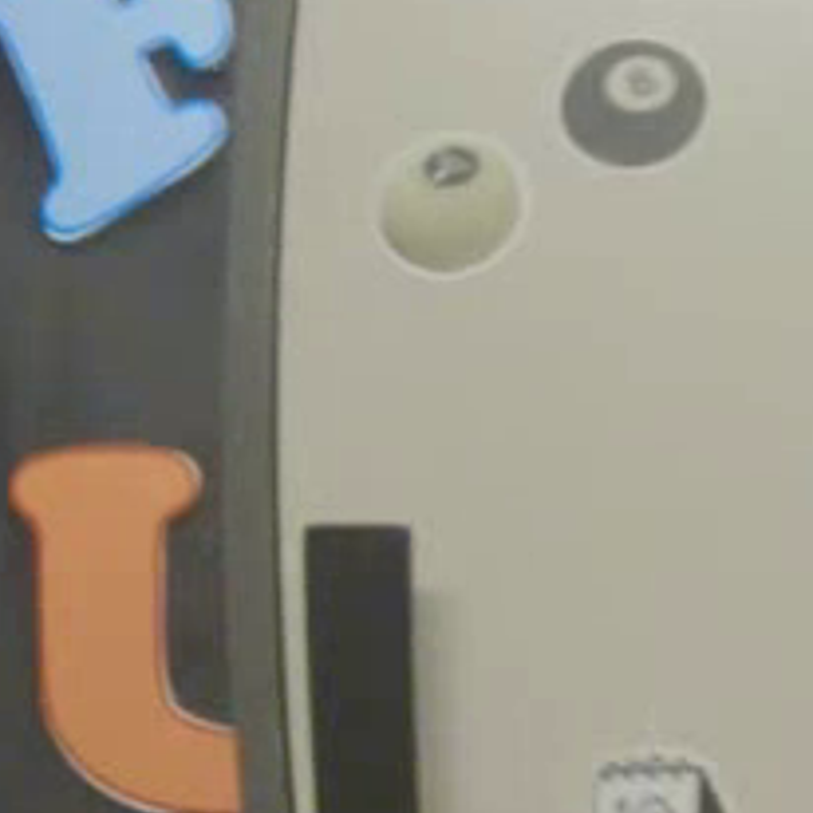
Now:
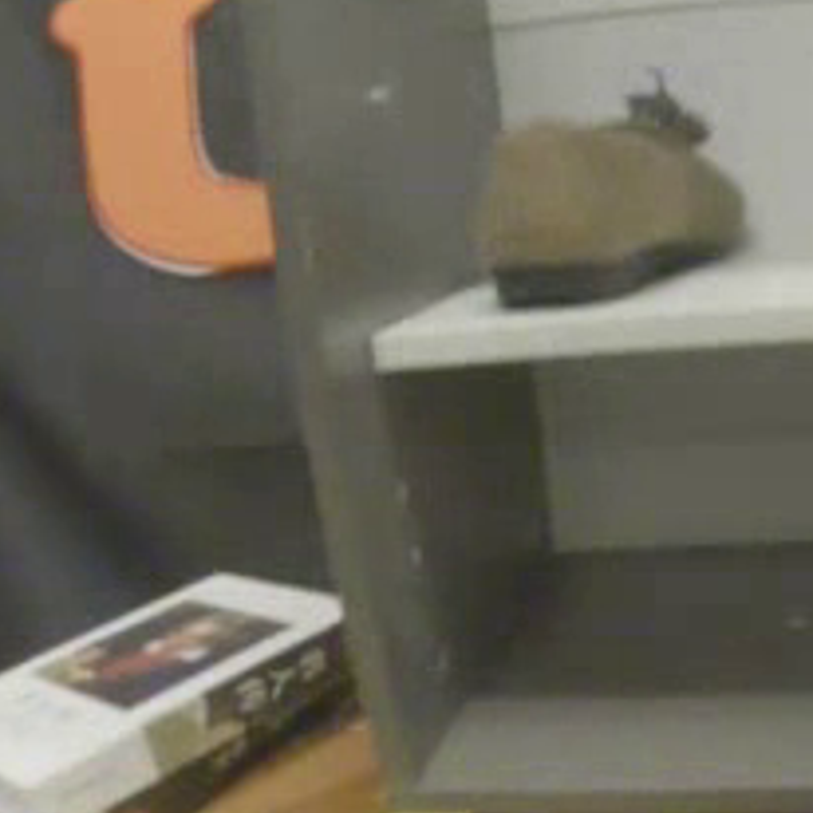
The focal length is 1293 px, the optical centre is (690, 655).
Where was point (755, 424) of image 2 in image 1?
out of view
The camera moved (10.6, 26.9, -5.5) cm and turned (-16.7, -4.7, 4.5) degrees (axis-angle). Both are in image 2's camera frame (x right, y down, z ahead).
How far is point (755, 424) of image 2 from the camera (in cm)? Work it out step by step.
Same point in image 1: out of view, so can't triangulate
Depth by eye ≈ 79.2 cm
